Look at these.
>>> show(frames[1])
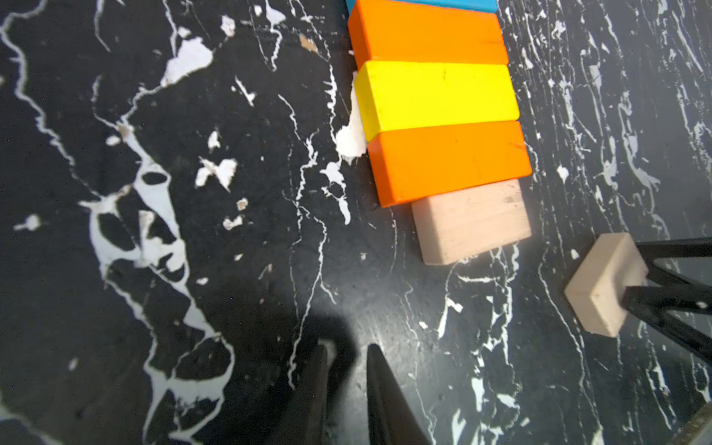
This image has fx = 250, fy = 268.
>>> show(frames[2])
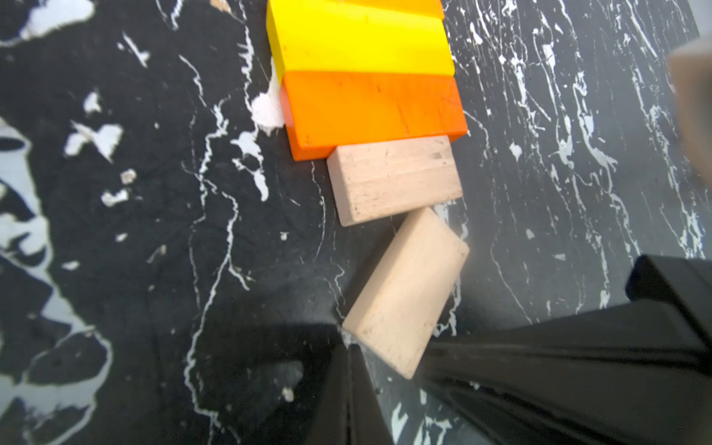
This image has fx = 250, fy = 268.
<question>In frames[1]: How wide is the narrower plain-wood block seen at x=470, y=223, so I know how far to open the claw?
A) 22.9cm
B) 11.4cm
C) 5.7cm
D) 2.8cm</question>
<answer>D</answer>
